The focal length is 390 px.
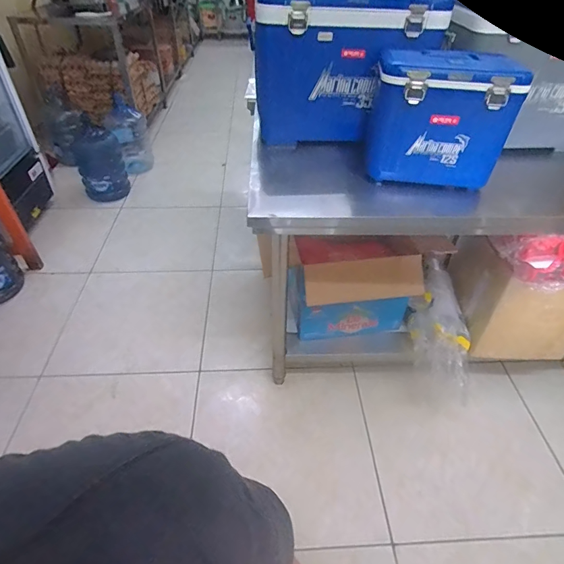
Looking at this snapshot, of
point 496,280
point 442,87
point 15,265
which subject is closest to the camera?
point 442,87

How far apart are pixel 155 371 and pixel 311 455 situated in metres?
0.708

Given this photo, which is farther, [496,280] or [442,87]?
[496,280]

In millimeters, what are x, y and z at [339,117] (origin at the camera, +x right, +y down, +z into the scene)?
(175, -500, 1174)

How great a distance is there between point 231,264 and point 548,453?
1681 millimetres

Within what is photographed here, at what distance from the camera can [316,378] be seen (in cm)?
152.7

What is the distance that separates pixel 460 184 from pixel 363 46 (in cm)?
45.5

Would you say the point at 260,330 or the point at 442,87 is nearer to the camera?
the point at 442,87

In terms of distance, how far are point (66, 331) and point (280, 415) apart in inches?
41.82

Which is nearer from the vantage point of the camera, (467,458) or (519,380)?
(467,458)

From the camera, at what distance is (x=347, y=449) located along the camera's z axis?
1.288 metres

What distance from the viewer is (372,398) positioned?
4.751ft

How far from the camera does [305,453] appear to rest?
130.4 centimetres

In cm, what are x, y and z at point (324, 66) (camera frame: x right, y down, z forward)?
(11.8, -60.3, 108.2)

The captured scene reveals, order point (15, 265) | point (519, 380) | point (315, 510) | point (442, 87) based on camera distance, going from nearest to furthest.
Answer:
point (442, 87)
point (315, 510)
point (519, 380)
point (15, 265)

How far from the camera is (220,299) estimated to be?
1.849 m

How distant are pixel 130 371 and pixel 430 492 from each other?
3.863 feet

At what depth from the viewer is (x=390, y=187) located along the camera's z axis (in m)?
1.066

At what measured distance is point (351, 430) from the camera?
133.4cm

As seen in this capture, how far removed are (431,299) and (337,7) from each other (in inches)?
38.19

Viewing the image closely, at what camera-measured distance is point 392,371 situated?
1.544 m

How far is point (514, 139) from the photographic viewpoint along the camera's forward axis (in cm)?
124.3

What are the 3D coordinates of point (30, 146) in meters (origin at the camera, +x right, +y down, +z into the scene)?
(-1.521, -0.819, 2.343)
